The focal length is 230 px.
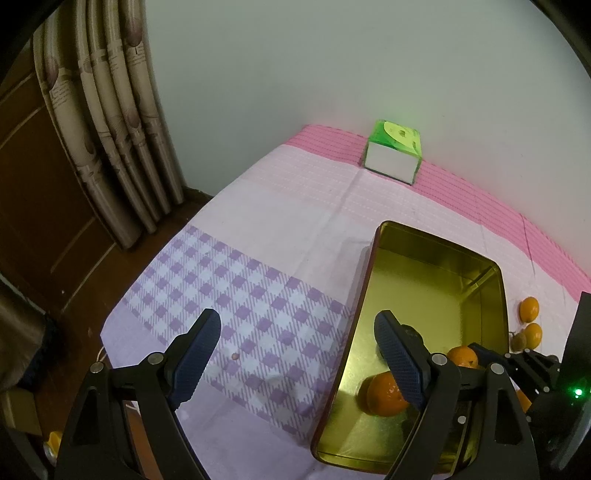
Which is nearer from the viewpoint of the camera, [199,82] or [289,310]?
[289,310]

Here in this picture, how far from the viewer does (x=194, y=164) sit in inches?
33.24

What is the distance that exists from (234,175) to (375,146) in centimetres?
57.5

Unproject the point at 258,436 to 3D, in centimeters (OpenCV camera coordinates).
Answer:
(-3.3, 16.1, 14.5)

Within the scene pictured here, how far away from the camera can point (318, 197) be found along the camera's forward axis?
0.319 meters

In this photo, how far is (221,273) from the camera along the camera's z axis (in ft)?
0.790

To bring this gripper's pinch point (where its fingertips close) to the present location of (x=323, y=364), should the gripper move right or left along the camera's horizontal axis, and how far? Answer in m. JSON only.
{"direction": "right", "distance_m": 0.025}

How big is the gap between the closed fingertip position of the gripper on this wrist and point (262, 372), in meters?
0.095

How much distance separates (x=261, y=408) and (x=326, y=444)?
0.218 feet

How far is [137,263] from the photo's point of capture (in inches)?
33.55

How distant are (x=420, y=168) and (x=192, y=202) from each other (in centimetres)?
102.8

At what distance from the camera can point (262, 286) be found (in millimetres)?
233

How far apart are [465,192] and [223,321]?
0.481 m

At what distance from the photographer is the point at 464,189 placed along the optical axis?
363mm

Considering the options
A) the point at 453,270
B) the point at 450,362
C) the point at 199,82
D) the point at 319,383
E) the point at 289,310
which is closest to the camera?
the point at 450,362

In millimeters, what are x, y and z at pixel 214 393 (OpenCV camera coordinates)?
(-74, 130, 166)

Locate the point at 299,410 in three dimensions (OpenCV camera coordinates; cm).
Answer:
(0.3, 13.9, 16.1)

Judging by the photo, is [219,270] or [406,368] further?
[219,270]

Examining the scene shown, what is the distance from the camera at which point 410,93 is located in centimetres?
32.7

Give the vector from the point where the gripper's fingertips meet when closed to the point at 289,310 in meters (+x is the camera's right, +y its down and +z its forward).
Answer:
(-0.006, 0.025, 0.087)

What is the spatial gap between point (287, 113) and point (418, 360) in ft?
1.908

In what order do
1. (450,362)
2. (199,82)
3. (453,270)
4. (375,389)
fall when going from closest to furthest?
(450,362) → (375,389) → (453,270) → (199,82)

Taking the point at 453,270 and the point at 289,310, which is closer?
the point at 289,310

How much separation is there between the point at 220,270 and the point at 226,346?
0.086 metres

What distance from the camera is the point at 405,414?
0.153 metres

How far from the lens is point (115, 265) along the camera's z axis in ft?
2.754

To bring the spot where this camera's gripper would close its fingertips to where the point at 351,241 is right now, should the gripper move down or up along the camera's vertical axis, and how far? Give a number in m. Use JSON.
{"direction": "up", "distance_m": 0.045}
